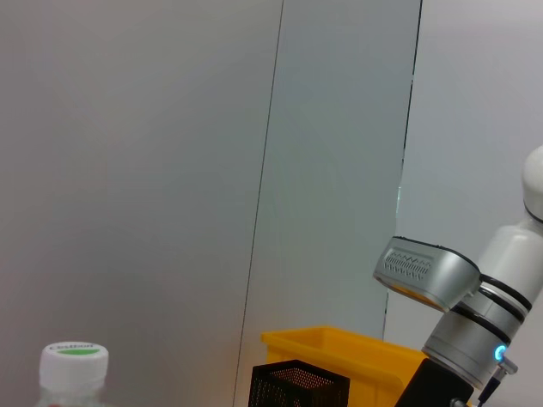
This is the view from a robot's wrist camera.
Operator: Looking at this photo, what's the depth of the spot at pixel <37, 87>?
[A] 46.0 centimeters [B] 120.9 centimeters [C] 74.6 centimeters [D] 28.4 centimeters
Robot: [A] 46.0 centimeters
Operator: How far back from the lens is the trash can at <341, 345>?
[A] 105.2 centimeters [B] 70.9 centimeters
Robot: [B] 70.9 centimeters
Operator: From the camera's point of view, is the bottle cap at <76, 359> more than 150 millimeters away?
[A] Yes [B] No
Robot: [A] Yes
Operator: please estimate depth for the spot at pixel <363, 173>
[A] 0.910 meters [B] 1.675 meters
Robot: [A] 0.910 meters
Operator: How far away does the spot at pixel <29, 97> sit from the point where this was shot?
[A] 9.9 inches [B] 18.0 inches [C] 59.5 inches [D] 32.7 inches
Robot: [B] 18.0 inches
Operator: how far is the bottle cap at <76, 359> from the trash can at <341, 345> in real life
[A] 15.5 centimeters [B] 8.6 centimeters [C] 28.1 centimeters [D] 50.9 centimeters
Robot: [D] 50.9 centimeters
